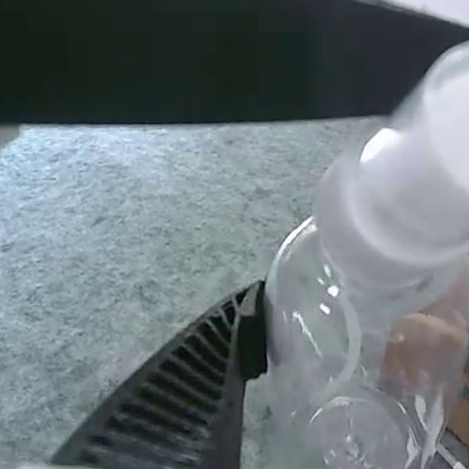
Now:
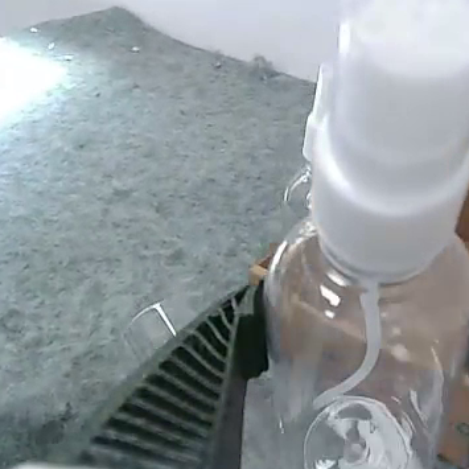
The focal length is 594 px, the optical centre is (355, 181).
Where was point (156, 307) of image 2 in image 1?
hidden
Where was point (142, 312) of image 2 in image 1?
hidden
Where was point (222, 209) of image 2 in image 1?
hidden
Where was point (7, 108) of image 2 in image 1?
hidden
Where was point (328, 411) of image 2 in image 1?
moved
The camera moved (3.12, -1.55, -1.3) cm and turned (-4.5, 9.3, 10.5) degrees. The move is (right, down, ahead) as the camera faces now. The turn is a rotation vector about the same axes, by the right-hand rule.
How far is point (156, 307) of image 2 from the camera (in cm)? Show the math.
Match in image 1: hidden, so can't triangulate
Depth ~ 33.5 cm
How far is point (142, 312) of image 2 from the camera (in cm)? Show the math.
Match in image 1: hidden, so can't triangulate
Depth ~ 33.2 cm
